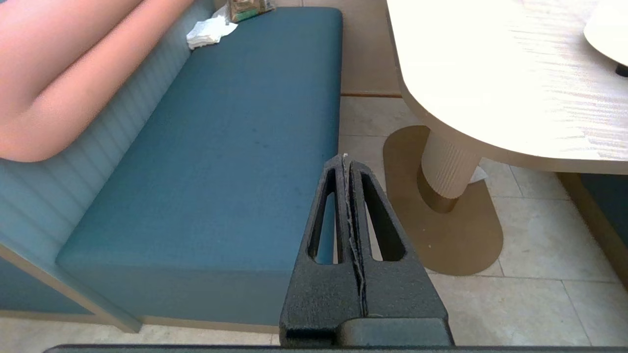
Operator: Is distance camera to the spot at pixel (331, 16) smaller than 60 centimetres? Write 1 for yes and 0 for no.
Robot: 0
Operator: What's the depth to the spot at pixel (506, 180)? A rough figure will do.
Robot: 135 centimetres
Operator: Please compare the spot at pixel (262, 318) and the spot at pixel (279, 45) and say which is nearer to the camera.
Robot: The spot at pixel (262, 318)
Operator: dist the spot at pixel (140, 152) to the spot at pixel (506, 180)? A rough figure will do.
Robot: 137 centimetres
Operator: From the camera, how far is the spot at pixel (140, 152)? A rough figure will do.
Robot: 78 centimetres
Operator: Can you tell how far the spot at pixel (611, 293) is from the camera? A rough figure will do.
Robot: 104 centimetres
